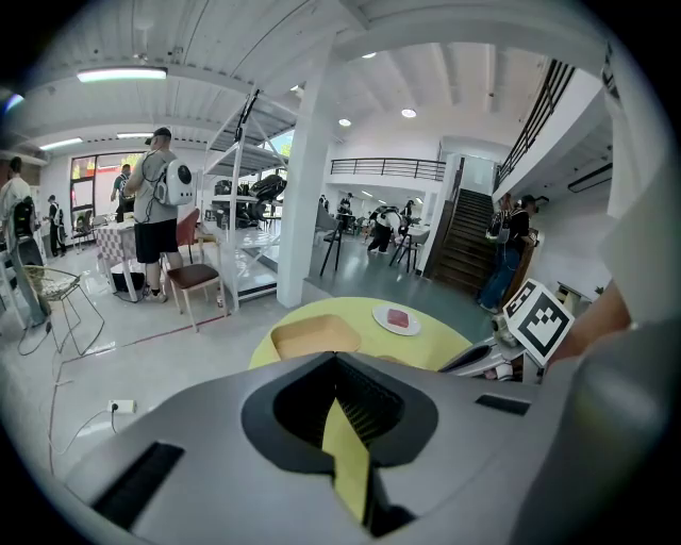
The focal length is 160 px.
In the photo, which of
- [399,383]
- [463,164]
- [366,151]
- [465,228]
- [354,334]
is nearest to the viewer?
[399,383]

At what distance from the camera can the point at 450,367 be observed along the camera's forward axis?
0.630 ft

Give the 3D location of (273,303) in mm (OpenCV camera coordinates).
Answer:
(-638, 333, 1547)

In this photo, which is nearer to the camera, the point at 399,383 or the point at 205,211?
the point at 399,383

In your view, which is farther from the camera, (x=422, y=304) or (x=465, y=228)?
(x=465, y=228)

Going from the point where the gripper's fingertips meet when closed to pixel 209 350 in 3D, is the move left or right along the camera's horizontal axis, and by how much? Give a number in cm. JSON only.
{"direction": "left", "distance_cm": 88.9}

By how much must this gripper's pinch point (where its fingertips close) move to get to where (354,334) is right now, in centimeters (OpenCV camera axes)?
(3.2, 8.9, 23.2)

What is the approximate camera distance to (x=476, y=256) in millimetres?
2388

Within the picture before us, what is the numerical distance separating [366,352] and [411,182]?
637.4 centimetres

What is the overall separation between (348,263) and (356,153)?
235.00 inches

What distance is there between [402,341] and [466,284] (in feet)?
8.248

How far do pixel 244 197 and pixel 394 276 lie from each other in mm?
1978

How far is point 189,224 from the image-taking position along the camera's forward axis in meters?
1.742

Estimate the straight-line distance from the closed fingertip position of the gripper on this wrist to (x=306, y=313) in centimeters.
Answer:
32.8

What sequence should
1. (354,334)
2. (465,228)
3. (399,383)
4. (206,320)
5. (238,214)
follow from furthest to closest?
(465,228) → (238,214) → (206,320) → (354,334) → (399,383)

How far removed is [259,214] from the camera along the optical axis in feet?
9.815

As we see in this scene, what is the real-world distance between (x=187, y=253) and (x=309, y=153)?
252.0 centimetres

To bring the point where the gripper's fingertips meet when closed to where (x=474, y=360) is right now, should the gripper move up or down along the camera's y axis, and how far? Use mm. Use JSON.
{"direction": "down", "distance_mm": 81}

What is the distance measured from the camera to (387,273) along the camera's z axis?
2.254 m

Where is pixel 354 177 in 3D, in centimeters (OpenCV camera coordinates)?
(74.9, -394.3, 613.7)

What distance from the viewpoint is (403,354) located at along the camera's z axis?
0.328 m

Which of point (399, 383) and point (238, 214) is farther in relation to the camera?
point (238, 214)

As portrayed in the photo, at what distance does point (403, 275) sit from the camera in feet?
7.475

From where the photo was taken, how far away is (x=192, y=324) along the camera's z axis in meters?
1.008

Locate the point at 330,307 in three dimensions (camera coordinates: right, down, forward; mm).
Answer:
(-20, 107, 468)

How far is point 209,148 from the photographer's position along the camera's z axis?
1635mm

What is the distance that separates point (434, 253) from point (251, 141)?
3.031 m
